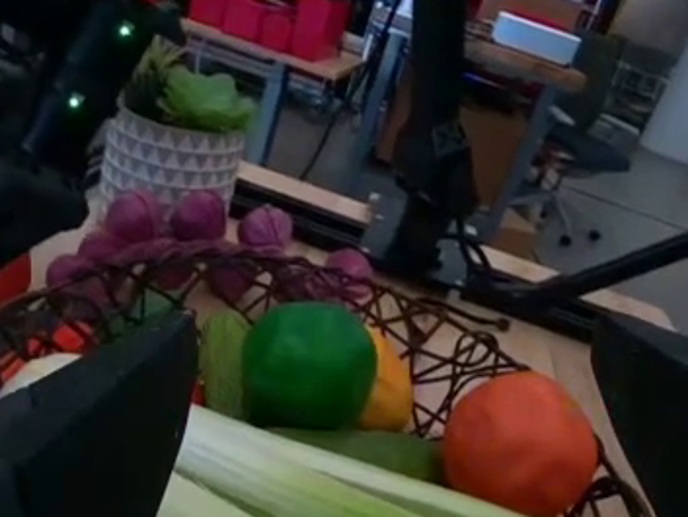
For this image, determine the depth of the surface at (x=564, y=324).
The camera is 71.0 centimetres from the surface at (x=564, y=324).
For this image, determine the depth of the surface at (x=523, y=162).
The camera is 244.4 centimetres from the surface at (x=523, y=162).
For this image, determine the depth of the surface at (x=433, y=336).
The camera is 62.3 centimetres from the surface at (x=433, y=336).
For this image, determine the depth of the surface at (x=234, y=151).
The camera is 60.9 centimetres from the surface at (x=234, y=151).
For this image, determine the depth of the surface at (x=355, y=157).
The camera is 250.2 centimetres from the surface at (x=355, y=157).
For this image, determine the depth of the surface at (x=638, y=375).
The camera is 9.3 centimetres from the surface at (x=638, y=375).
